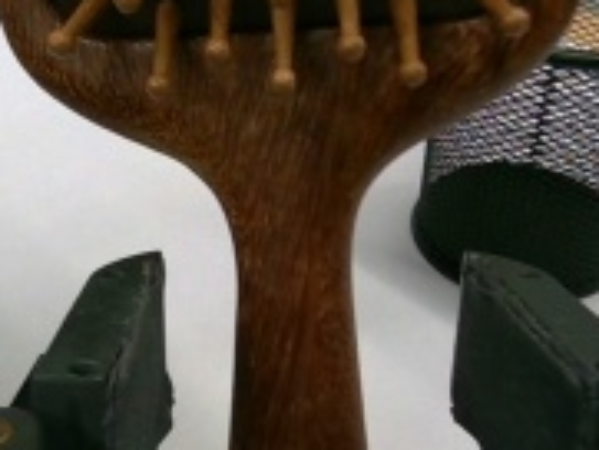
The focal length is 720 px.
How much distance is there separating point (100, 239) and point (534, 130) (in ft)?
0.569

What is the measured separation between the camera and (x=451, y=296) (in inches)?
10.68

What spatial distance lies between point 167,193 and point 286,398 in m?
0.231

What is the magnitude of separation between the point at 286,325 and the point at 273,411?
0.013 metres

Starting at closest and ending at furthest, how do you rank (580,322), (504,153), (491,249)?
1. (580,322)
2. (504,153)
3. (491,249)

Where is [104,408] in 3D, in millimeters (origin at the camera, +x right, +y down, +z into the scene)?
(-19, 18, 68)

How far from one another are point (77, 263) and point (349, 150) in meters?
0.211

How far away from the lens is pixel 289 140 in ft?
0.323

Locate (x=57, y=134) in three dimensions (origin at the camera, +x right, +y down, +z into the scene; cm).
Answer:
(-12.4, -4.6, 36.3)

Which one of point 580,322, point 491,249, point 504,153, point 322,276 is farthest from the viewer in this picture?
point 491,249

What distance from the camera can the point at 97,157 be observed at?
1.137 ft

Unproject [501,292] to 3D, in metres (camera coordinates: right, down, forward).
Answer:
(0.025, 0.008, 0.090)

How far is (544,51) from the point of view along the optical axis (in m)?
0.100

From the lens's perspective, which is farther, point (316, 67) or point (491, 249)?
point (491, 249)

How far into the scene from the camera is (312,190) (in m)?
0.100

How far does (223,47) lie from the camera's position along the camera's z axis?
93 mm

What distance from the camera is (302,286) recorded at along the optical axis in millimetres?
102

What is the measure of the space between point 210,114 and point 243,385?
0.039 meters

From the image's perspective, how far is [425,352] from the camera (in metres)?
0.249

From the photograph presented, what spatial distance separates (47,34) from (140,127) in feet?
0.057

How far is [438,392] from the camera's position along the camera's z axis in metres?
0.235

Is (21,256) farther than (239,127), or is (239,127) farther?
(21,256)

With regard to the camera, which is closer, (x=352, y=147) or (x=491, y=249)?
(x=352, y=147)
